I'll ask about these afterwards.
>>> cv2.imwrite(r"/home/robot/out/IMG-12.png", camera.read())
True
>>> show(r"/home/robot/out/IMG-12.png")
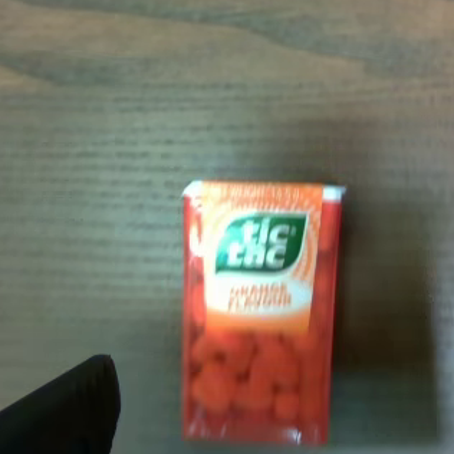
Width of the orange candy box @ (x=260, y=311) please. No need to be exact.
~4cm.
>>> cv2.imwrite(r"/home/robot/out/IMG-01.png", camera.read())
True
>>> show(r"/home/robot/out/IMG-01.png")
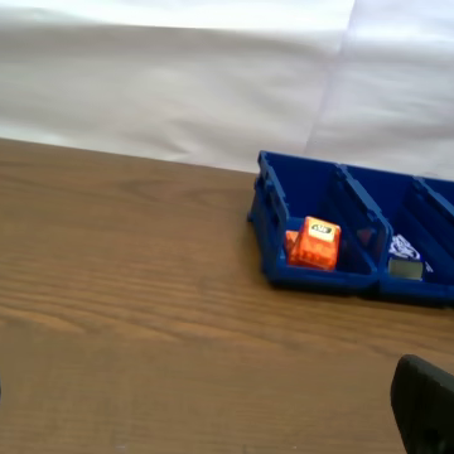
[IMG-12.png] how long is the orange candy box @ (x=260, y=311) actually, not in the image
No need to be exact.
~6cm.
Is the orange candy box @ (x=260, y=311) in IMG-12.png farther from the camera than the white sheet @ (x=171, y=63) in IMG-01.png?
No.
